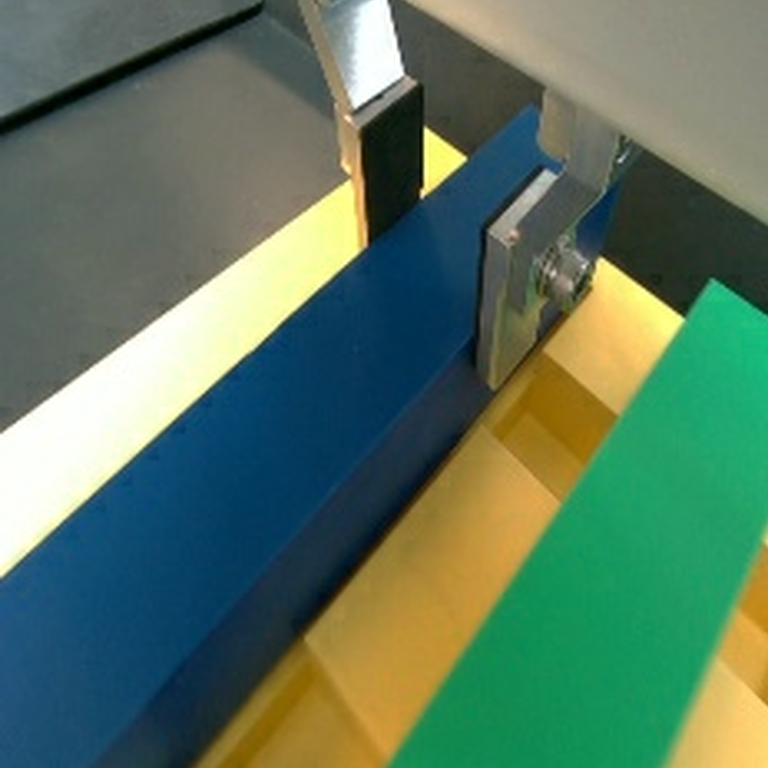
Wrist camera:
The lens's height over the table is 0.183 meters.
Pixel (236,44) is 0.000 meters above the table.
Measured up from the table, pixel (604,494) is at 0.082 meters.
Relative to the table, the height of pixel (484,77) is 0.036 meters.
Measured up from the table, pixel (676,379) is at 0.082 meters.
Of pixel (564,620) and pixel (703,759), pixel (564,620) is higher.
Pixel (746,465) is 0.082 meters above the table.
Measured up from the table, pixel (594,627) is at 0.081 meters.
